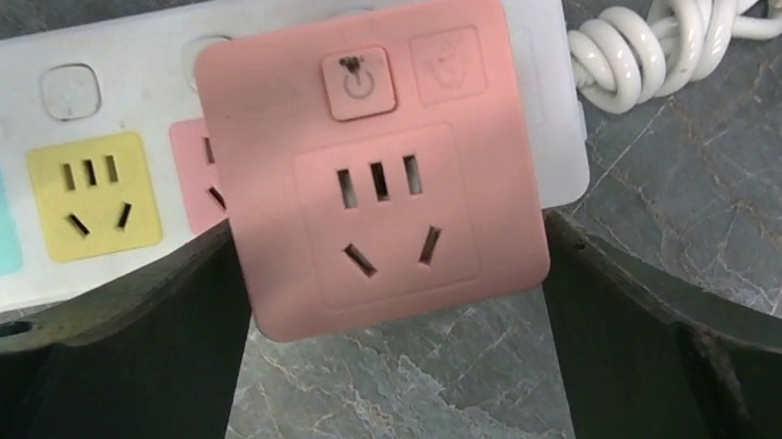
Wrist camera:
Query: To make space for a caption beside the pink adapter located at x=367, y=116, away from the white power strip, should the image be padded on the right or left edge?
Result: right
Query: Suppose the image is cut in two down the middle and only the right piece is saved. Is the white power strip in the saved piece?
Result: no
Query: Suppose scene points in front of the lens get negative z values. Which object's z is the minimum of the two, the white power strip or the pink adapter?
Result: the white power strip
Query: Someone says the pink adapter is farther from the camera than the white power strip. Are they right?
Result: no
